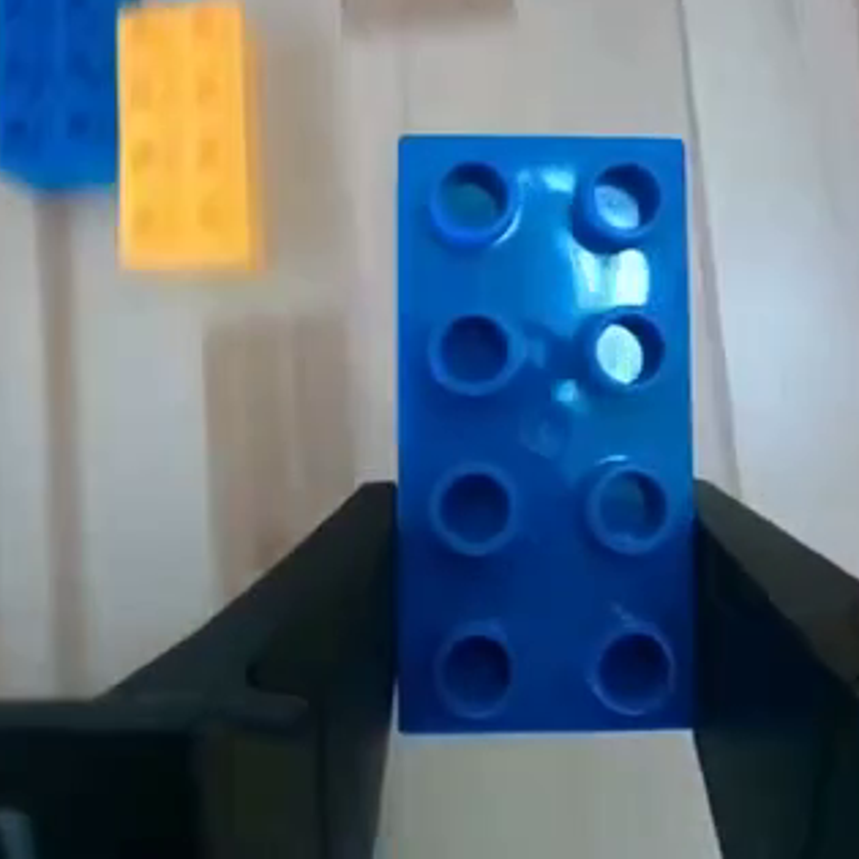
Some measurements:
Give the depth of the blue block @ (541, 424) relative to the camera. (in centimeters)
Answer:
9.1 cm
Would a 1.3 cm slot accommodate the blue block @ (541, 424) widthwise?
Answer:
No
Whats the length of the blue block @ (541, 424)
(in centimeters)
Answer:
6.1 cm
